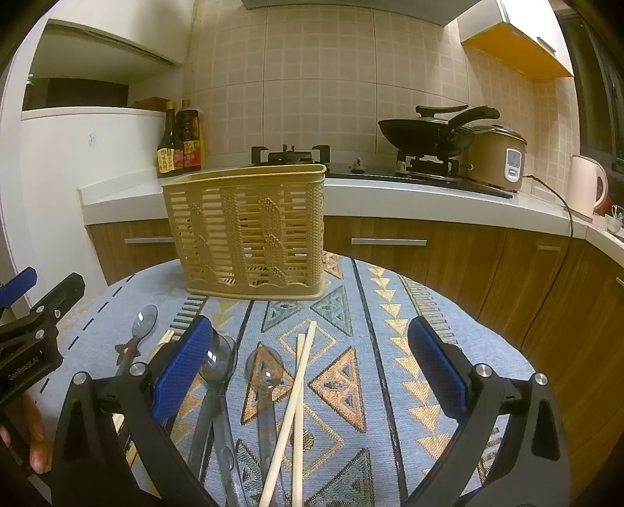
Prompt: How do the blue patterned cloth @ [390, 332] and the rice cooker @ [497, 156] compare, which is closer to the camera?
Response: Between the blue patterned cloth @ [390, 332] and the rice cooker @ [497, 156], the one more in the foreground is the blue patterned cloth.

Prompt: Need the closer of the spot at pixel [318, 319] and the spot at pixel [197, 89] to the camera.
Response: In this photo, of the spot at pixel [318, 319] and the spot at pixel [197, 89], the one closer to the camera is the spot at pixel [318, 319].

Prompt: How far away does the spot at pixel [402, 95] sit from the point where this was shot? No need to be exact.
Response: Along the camera's viewing axis, the spot at pixel [402, 95] is 77 cm out.

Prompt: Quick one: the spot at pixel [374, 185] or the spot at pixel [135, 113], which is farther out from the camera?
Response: Out of the spot at pixel [135, 113] and the spot at pixel [374, 185], the one further from the camera is the spot at pixel [135, 113].

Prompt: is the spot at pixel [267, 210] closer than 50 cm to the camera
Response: yes

